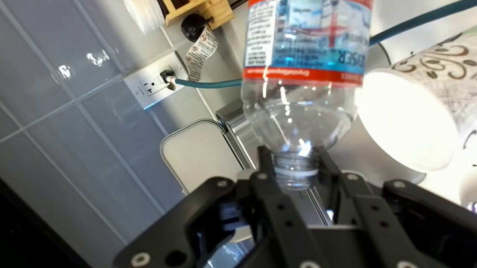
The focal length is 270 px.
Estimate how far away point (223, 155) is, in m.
0.423
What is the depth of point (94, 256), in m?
0.589
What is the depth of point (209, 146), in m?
0.417
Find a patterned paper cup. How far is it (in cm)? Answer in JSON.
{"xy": [439, 96], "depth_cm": 16.6}
